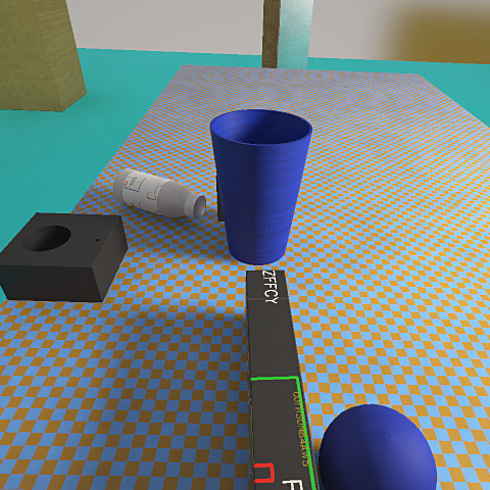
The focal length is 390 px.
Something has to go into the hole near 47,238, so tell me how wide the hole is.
4 cm
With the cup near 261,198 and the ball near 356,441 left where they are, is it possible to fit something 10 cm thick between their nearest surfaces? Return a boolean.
true
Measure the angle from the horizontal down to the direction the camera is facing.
37°
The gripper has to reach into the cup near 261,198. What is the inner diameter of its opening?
9 cm
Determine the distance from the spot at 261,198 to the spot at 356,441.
22 cm
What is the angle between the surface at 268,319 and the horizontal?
0°
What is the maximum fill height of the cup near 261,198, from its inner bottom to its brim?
14 cm
